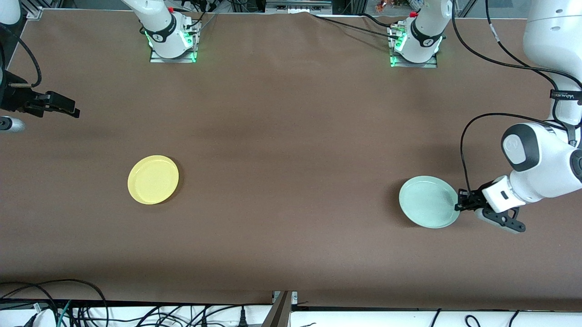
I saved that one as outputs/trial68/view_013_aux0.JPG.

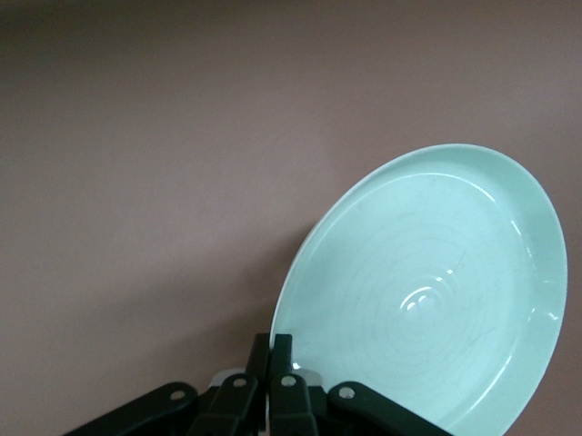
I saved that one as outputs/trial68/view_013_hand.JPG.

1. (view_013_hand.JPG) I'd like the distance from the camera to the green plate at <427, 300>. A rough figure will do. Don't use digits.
seven inches
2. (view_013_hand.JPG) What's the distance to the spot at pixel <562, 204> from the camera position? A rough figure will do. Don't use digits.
thirteen inches
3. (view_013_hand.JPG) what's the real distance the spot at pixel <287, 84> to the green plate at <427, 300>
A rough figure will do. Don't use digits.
eight inches
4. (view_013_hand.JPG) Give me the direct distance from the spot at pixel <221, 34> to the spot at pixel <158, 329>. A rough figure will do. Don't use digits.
ten inches
